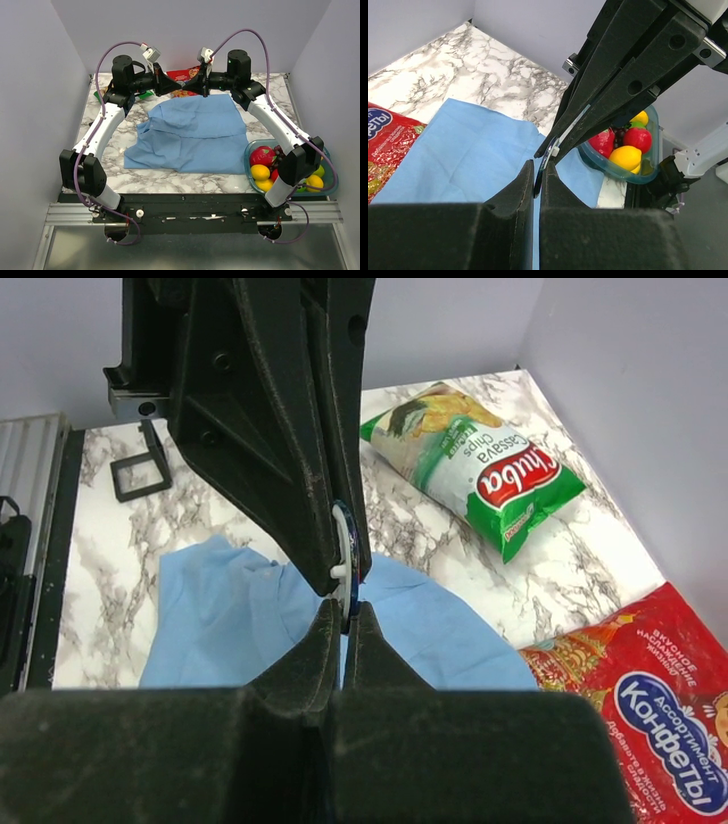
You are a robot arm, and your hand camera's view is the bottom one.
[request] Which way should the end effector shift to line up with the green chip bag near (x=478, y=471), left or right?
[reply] right
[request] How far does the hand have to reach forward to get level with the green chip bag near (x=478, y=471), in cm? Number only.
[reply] 32.4
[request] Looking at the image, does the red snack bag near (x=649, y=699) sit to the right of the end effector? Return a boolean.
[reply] true
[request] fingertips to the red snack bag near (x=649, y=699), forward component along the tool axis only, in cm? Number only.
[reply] 8.3
